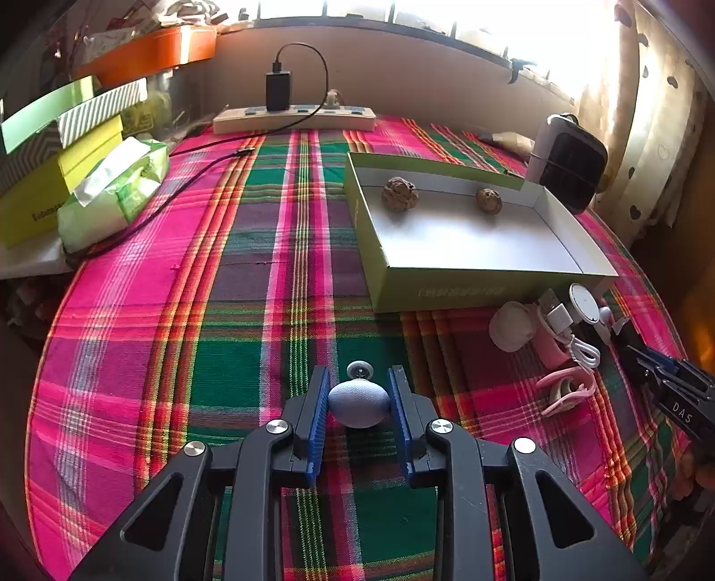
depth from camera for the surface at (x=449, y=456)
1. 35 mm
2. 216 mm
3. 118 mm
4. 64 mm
4
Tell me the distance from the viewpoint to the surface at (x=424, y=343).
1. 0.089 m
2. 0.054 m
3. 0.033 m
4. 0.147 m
4
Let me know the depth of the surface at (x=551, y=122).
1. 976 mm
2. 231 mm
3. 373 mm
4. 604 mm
2
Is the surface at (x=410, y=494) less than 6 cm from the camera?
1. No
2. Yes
1
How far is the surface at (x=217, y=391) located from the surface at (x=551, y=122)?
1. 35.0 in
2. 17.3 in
2
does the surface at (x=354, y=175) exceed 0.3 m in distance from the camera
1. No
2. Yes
1
